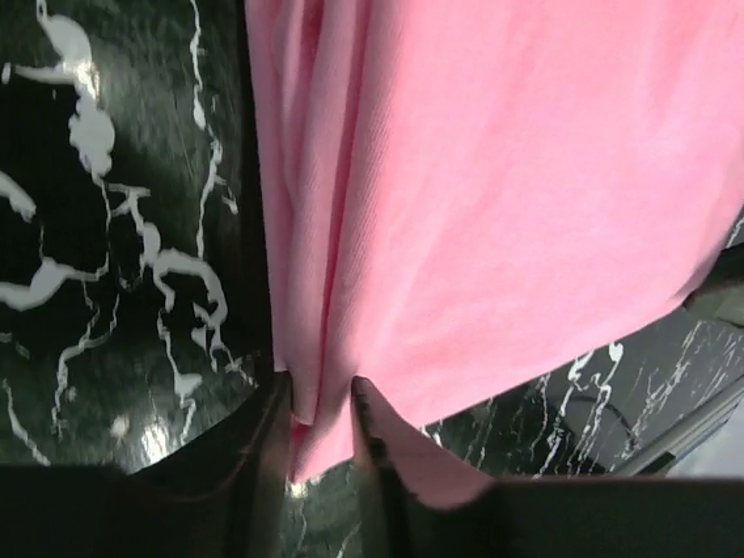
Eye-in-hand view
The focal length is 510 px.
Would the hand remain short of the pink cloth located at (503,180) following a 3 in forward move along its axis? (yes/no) no
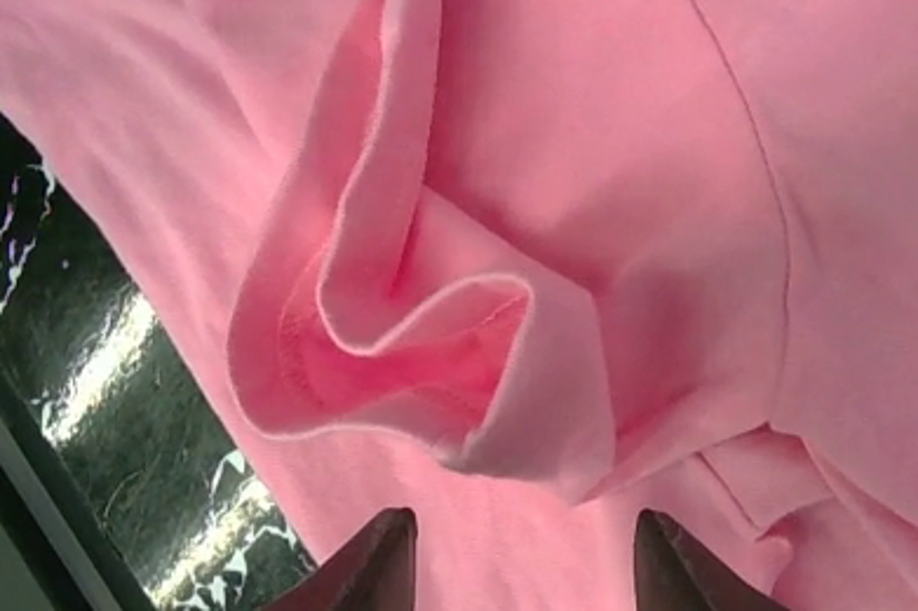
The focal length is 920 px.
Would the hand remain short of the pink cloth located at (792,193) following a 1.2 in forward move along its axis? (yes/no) yes
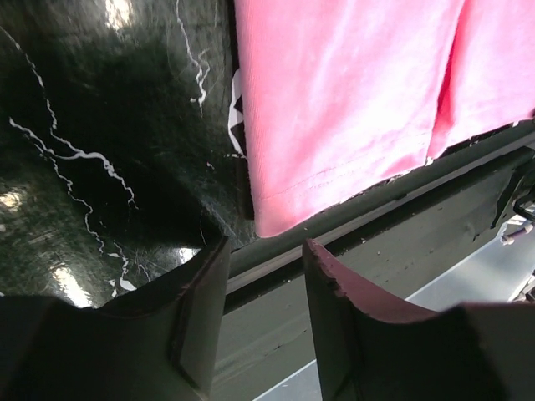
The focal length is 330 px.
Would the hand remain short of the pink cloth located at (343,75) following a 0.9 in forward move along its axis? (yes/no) yes
